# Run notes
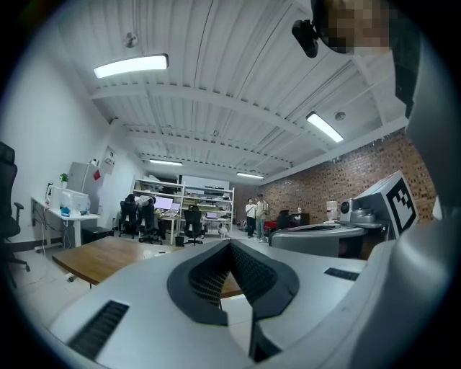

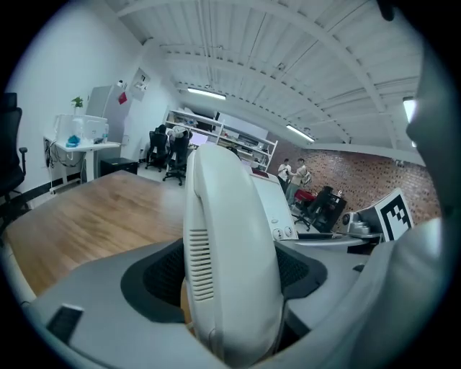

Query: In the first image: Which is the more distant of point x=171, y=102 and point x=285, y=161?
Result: point x=285, y=161
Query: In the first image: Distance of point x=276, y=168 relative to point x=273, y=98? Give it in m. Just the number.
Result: 3.17
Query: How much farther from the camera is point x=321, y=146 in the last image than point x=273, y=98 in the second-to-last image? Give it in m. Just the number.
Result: 1.72
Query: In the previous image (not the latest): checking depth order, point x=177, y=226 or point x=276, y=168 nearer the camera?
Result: point x=177, y=226
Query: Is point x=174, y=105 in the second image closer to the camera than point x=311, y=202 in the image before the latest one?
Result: No
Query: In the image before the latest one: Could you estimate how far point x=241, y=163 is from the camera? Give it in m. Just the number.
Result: 4.13
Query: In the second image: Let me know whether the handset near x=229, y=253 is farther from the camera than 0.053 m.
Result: Yes
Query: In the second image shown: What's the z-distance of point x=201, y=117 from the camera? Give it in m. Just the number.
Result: 3.08
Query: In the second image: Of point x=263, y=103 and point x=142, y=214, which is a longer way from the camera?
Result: point x=263, y=103
